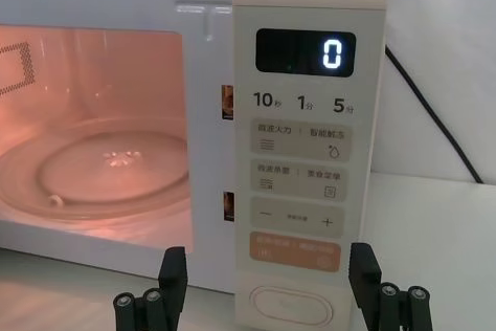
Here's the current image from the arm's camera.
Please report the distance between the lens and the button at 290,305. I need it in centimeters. 28.4 cm.
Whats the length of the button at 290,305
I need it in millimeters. 57 mm.
